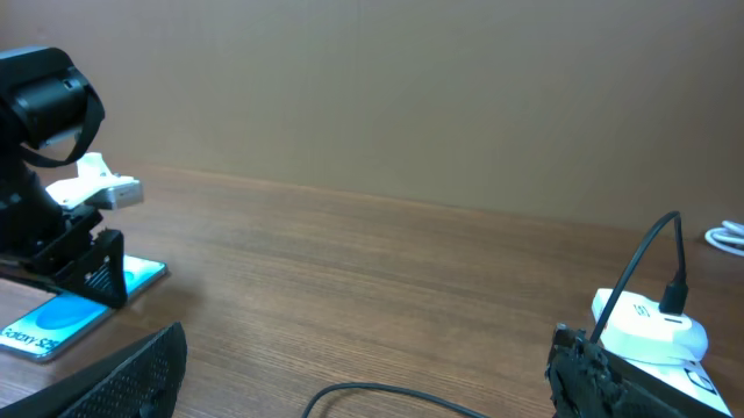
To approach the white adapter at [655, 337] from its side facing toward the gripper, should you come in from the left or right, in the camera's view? left
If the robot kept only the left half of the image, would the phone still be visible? yes
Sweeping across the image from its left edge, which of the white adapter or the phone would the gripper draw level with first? the phone
